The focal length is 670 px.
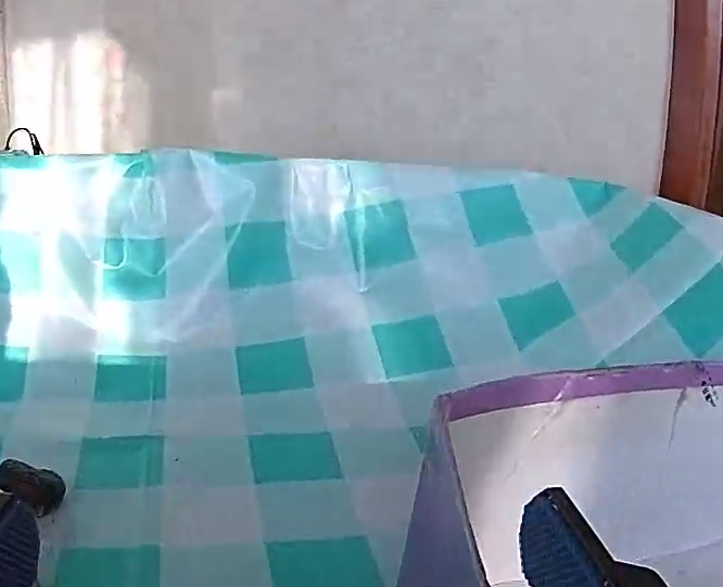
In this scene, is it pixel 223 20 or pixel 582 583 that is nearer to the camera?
pixel 582 583

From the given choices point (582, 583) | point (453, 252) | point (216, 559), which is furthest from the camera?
point (453, 252)

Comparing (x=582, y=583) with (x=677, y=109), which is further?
(x=677, y=109)

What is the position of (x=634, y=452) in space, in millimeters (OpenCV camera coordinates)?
(145, 81, 324)

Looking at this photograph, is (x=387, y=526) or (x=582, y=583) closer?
(x=582, y=583)

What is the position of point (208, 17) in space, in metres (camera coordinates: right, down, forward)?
(-0.262, -0.497, 1.108)

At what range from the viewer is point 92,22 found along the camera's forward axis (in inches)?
37.36

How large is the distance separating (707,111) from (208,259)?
0.588m

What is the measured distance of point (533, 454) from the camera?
30.5 cm

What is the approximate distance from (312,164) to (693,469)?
411mm

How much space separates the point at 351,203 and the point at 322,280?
0.075m

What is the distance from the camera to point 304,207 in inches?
23.45

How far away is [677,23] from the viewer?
688 millimetres

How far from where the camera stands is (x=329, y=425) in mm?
466

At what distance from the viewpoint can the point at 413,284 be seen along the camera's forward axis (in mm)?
583

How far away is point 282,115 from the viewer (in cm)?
108.3

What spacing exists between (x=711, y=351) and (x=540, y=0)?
56.7cm

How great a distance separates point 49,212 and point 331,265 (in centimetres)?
25.5

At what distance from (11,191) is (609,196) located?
1.803 ft

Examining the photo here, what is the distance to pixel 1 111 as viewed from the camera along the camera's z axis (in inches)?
45.63

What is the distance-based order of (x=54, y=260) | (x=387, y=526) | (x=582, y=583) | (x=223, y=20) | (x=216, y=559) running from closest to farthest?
(x=582, y=583) < (x=216, y=559) < (x=387, y=526) < (x=54, y=260) < (x=223, y=20)

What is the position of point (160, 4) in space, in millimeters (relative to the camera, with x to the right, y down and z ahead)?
(-324, -488, 1011)

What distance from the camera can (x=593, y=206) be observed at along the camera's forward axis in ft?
1.992
